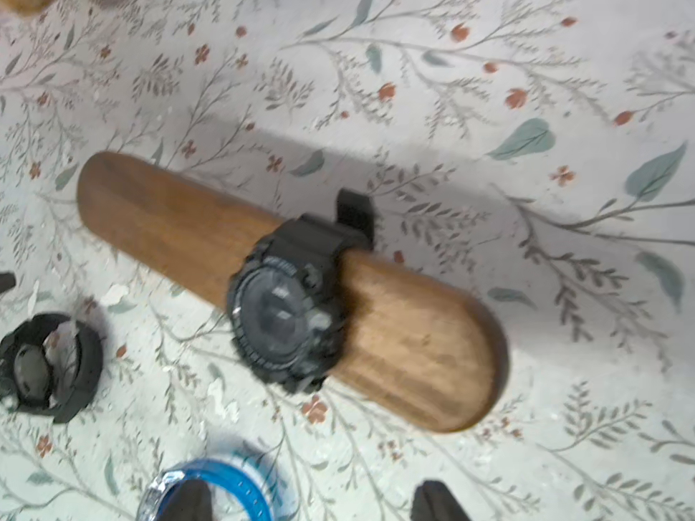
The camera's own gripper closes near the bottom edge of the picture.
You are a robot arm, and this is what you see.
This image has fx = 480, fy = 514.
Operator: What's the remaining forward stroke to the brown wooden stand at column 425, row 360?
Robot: About 7.5 cm.
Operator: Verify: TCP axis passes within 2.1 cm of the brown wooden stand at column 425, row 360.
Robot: No.
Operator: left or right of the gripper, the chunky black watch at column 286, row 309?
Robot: Left.
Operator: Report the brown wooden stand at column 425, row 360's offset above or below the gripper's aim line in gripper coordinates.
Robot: 2.7 cm down.
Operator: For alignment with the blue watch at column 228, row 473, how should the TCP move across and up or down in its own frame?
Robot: 4.9 cm left, 14.6 cm down.
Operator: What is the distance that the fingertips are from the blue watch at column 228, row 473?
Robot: About 19.8 cm.
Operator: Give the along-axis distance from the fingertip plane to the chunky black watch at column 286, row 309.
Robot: About 9.2 cm.
